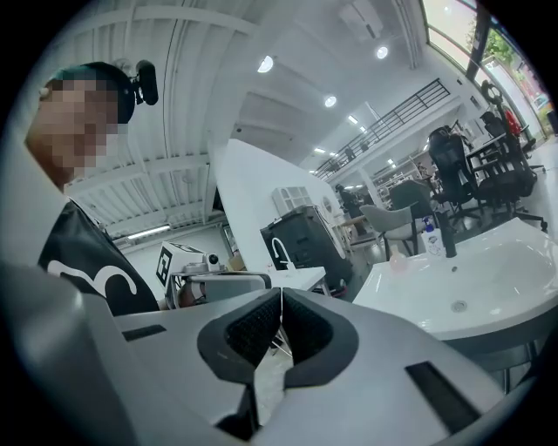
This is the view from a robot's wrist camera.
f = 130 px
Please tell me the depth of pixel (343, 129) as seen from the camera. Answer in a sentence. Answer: I'd say 527 cm.
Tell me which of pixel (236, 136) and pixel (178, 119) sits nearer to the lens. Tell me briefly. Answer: Pixel (178, 119), it seems.
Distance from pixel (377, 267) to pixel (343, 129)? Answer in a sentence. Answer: I get 727 cm.
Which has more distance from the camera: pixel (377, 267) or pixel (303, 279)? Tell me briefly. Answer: Probably pixel (303, 279).
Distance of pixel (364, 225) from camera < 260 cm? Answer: Nope.
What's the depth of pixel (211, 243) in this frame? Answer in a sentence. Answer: Pixel (211, 243) sits about 384 cm away.
